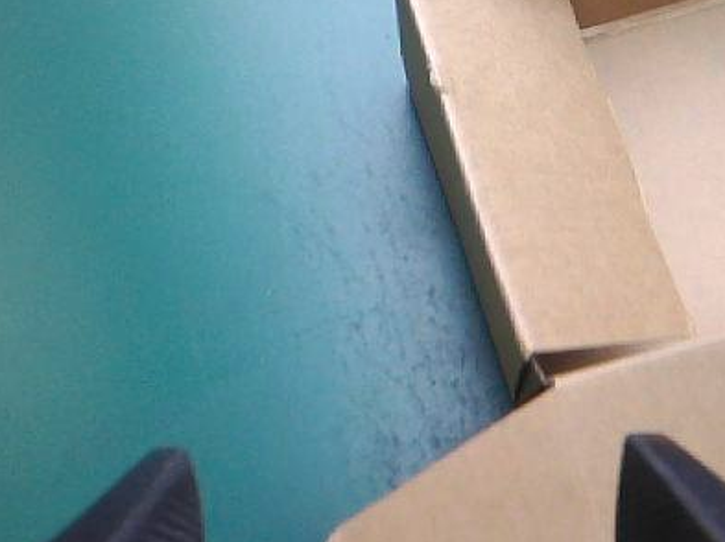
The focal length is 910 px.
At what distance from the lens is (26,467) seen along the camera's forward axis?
428 mm

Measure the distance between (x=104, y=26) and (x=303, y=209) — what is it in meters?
0.16

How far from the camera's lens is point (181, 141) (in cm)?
47.6

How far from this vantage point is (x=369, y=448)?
413mm

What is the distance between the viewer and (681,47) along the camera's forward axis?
46.5 cm

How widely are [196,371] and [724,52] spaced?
309mm

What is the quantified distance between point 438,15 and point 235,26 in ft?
0.56

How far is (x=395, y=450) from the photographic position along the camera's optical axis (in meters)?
0.41

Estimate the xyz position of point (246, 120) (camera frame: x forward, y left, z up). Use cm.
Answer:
(47.6, 6.0, 7.8)

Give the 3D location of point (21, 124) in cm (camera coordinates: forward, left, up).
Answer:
(49.0, 17.9, 7.7)

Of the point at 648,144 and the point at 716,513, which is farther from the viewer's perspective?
the point at 648,144

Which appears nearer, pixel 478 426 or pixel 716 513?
pixel 716 513

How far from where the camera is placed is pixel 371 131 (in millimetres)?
465

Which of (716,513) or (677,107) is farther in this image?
(677,107)

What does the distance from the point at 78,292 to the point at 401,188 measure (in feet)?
0.55

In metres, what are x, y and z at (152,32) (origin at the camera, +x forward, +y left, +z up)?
(0.500, 0.113, 0.129)

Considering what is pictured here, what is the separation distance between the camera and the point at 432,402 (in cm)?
41.7

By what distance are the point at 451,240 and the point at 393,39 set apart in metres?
0.12

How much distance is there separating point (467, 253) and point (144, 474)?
0.33 metres

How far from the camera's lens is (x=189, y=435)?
425mm

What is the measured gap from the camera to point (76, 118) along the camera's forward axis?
0.49 meters
